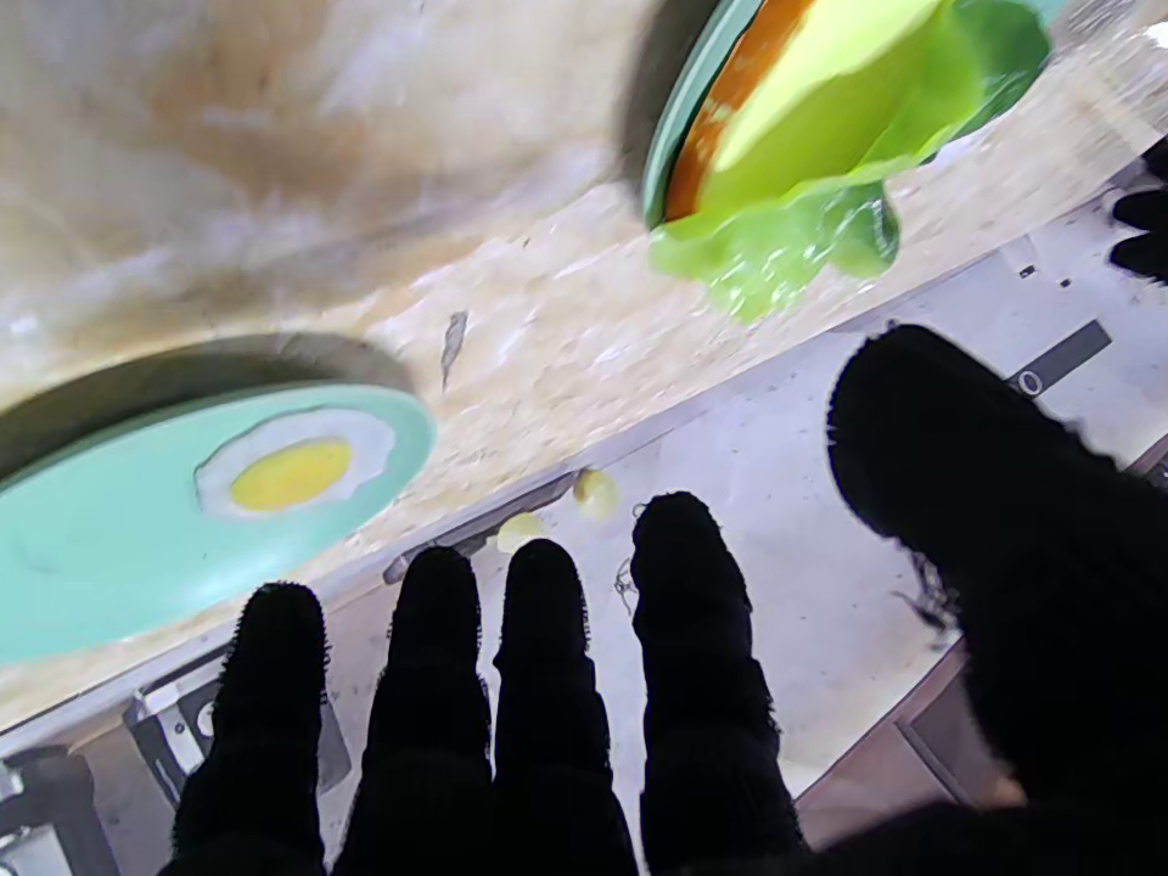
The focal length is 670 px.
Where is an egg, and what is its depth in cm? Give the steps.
Pixel: (293, 466)
Opposite edges: (195, 482), (395, 440)
Apparent size = sqrt((395 - 195)**2 + (482 - 440)**2) = 204 px
Real size ~ 7.2 cm
Distance = focal length * real size / apparent size = 670 * 7.2 / 204 = 23.6 cm
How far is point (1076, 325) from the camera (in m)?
0.78
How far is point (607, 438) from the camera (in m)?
0.57
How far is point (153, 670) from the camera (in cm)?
40.1
